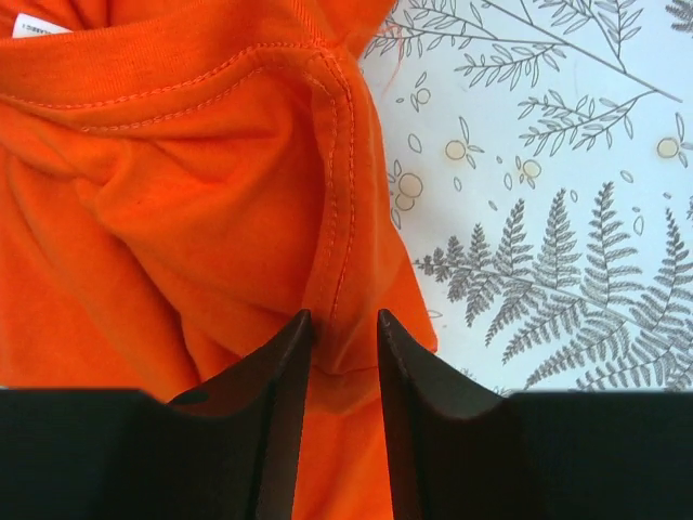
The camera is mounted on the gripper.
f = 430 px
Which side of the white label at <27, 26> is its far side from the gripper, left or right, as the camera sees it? Left
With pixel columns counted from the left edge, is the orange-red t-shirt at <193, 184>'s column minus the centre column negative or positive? Negative
